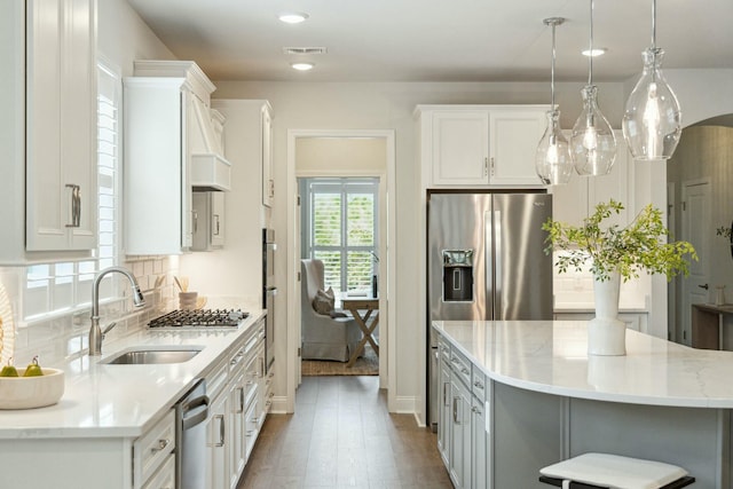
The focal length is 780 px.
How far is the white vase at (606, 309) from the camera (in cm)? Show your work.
Edge pixels: (611, 273), (611, 356)
Real size ≈ 37.4 cm
Apparent size = 356 - 273 = 83 px
Distance from the camera = focal length × real size / apparent size = 780 × 37.4 / 83 = 351.5 cm
